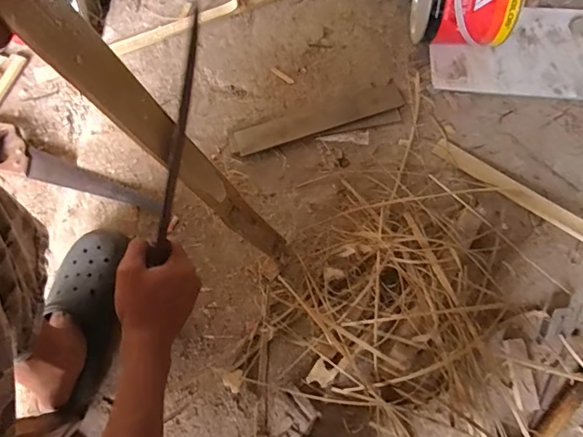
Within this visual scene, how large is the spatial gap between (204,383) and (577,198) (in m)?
0.723

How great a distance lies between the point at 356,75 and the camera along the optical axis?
2.933 feet

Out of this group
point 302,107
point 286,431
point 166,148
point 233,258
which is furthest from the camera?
point 302,107

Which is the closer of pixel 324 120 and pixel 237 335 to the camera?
pixel 237 335

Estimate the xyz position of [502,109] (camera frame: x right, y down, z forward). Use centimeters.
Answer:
(41.2, -21.3, 87.1)

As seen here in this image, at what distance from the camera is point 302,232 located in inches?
30.92

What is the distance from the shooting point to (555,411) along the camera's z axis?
687 millimetres

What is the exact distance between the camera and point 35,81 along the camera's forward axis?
3.058 feet

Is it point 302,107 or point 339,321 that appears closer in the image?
point 339,321

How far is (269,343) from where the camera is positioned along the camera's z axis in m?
0.722

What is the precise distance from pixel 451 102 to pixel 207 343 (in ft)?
2.097

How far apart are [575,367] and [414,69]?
0.595 m

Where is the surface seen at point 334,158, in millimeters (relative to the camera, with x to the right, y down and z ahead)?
(81, -113, 835)

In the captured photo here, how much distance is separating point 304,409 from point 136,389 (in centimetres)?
34.8

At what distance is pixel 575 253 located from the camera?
780 mm

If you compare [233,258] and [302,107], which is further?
[302,107]

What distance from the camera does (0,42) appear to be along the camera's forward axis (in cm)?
27.1

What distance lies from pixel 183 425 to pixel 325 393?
0.222 metres

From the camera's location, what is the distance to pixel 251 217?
0.639 meters

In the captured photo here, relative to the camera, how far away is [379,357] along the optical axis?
66.6 centimetres

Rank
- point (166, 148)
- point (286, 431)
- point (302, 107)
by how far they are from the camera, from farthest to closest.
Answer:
point (302, 107) → point (286, 431) → point (166, 148)

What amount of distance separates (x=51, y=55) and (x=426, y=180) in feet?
2.124

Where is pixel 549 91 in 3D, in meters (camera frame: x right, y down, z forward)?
(0.506, -0.250, 0.875)
